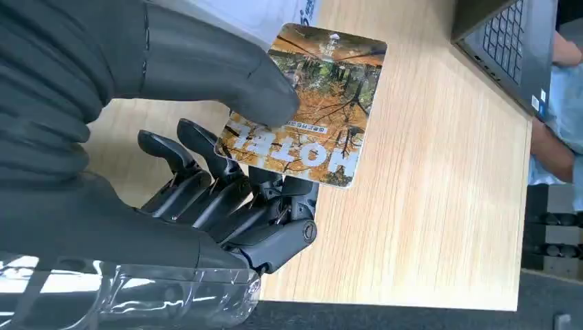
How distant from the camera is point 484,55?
0.351m

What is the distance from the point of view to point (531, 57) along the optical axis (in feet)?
1.371

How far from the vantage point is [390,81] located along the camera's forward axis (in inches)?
11.14

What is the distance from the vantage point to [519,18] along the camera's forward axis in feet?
1.307

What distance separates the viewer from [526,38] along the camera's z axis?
408mm
